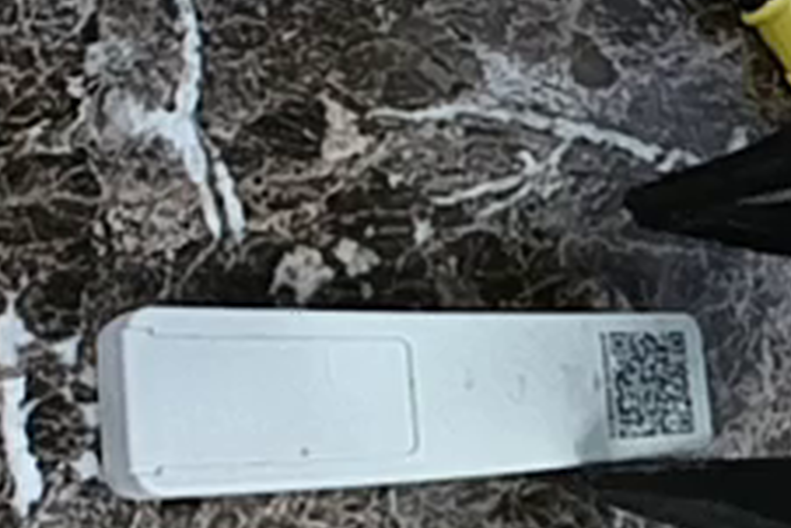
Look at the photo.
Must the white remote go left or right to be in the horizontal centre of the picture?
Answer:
right
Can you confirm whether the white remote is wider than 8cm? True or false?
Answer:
false
